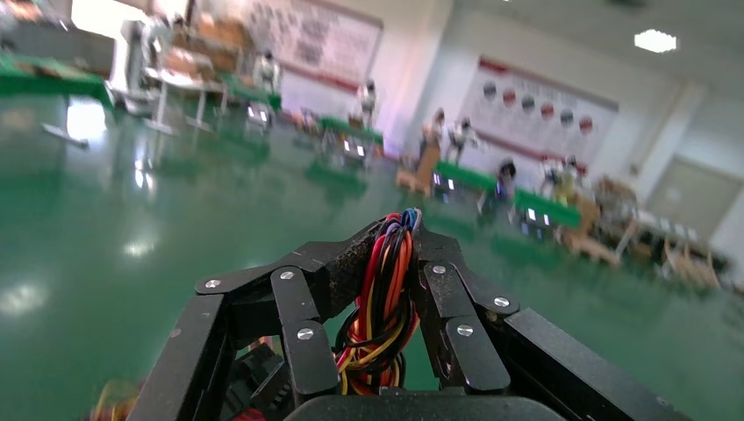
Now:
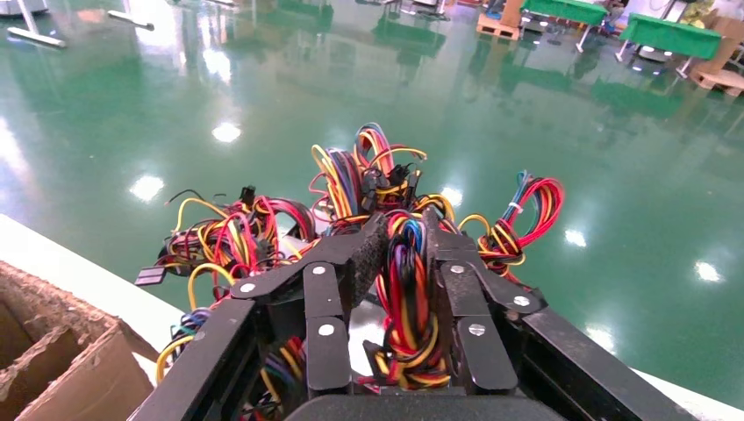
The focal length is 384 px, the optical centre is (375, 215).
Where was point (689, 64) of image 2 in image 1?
[562, 232]
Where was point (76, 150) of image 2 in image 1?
out of view
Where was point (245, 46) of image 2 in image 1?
[178, 169]
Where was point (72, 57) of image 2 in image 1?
out of view
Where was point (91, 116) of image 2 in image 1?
out of view
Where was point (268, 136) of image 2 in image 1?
[184, 260]
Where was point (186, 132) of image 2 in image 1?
[96, 248]
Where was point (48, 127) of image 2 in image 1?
out of view
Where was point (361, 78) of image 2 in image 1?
[286, 212]
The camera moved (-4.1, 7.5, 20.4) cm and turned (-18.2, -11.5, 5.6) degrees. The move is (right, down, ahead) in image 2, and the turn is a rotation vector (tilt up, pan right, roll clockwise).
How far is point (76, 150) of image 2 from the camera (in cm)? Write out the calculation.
Same point in image 1: out of view, so can't triangulate
Depth by eye ≈ 206.9 cm
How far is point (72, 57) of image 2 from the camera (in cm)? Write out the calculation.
Same point in image 1: out of view, so can't triangulate
Depth by eye ≈ 287.3 cm
